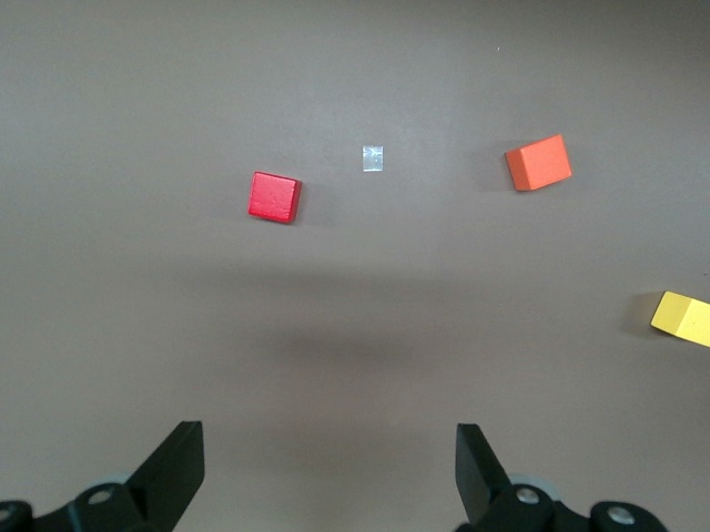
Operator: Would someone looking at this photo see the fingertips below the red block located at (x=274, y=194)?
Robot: Yes.
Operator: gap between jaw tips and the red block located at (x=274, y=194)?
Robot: It's 0.374 metres.
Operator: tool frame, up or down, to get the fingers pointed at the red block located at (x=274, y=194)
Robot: Move up.
